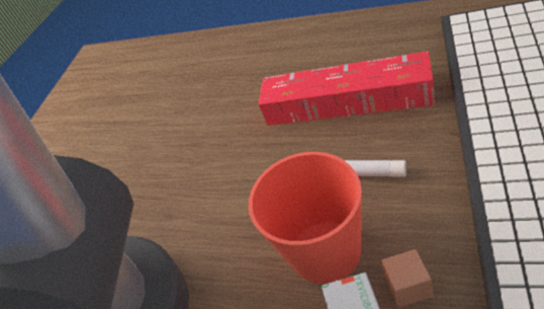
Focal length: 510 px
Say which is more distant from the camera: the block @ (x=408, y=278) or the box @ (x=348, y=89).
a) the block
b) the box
b

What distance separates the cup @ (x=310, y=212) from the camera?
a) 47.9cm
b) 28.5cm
a

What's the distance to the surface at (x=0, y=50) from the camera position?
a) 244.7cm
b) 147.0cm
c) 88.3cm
a

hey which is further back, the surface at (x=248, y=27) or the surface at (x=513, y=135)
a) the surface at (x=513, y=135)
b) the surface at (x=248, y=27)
b

